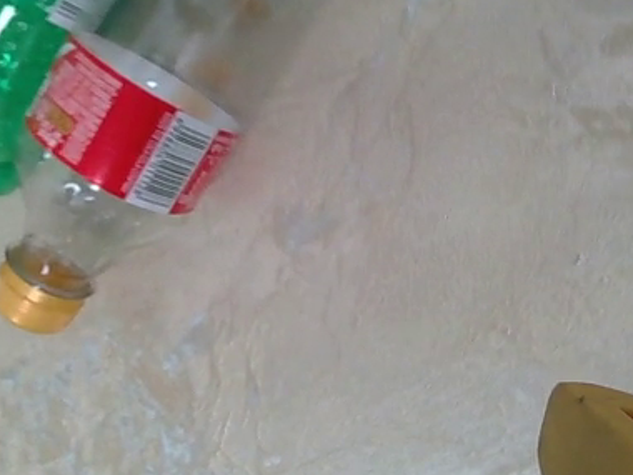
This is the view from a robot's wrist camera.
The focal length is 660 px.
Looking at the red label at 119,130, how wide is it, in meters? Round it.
0.04 m.
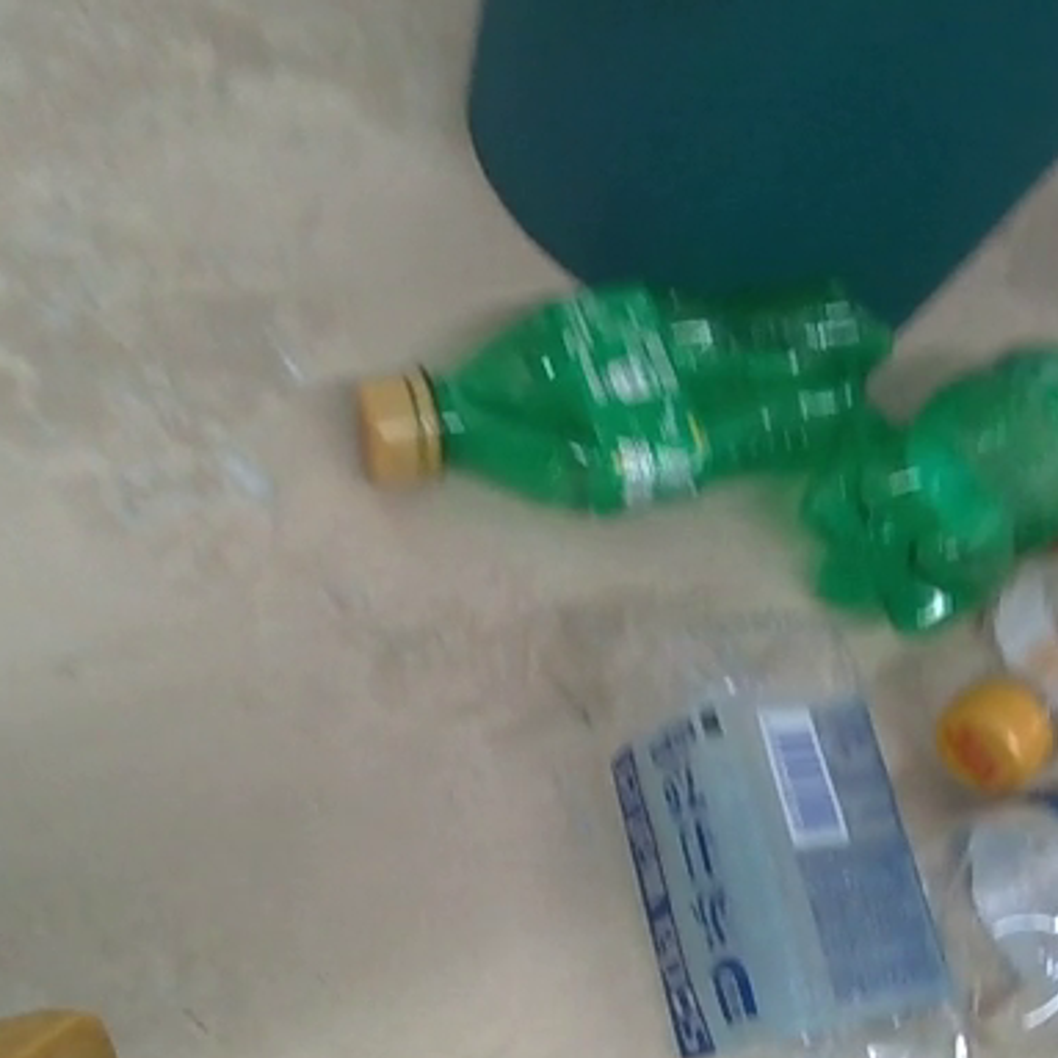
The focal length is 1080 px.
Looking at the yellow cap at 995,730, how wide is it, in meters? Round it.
0.03 m.
